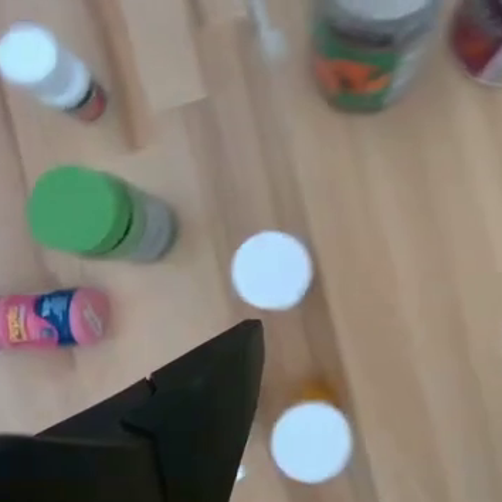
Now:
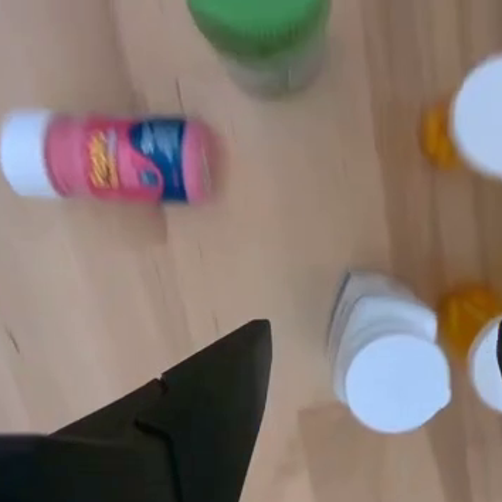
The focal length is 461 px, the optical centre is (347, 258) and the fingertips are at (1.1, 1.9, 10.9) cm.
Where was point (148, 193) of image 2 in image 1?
[48, 342]
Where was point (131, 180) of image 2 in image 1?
[35, 335]
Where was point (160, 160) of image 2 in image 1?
[54, 320]
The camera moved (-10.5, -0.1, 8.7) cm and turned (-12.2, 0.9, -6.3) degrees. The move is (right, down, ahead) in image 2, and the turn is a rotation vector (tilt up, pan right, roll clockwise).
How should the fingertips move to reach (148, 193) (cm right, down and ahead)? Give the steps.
In image 1: (48, 342)
Lens distortion: small
Corrected for the turn = (48, 342) rotated by (12.2, -0.9, 6.3) degrees = (38, 210)
Parallax in x = 38 - 148 = -110 px
Pixels from centre = 38 - 347 = -309 px
Depth = (focal length × move right - pixels from centre × move ahead) / parallax = (461 × (-10.5) - (-309) × 8.7) / (-110) = (-4840.5 - (-2688.3)) / (-110) = -2152.2 / (-110) = 19.6 cm
Right of the camera = (x - centre x) × depth / focal length = (148 - 347) × 19.6 / 461 = -8.5 cm
Down from the camera = (y - centre y) × depth / focal length = (193 - 258) × 19.6 / 461 = -2.8 cm
From the fingertips = (right, down, depth) - fingertips = (-8.5, -2.8, 19.6) - (1.1, 1.9, 10.9) = (-9.6, -4.7, 8.7) cm
Would the fingertips close on that exact spot? no
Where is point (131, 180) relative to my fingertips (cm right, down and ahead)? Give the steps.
In image 1: (35, 335)
Lens distortion: small
Corrected for the turn = (35, 335) rotated by (12.2, -0.9, 6.3) degrees = (25, 201)
Parallax in x = 25 - 131 = -106 px
Pixels from centre = 25 - 347 = -322 px
Depth = (focal length × move right - pixels from centre × move ahead) / parallax = (461 × (-10.5) - (-322) × 8.7) / (-106) = (-4840.5 - (-2801.4)) / (-106) = -2039.1 / (-106) = 19.2 cm
Right of the camera = (x - centre x) × depth / focal length = (131 - 347) × 19.2 / 461 = -9.0 cm
Down from the camera = (y - centre y) × depth / focal length = (180 - 258) × 19.2 / 461 = -3.2 cm
From the fingertips = (right, down, depth) - fingertips = (-9.0, -3.2, 19.2) - (1.1, 1.9, 10.9) = (-10.1, -5.1, 8.3) cm
Would the fingertips close on that exact spot? no
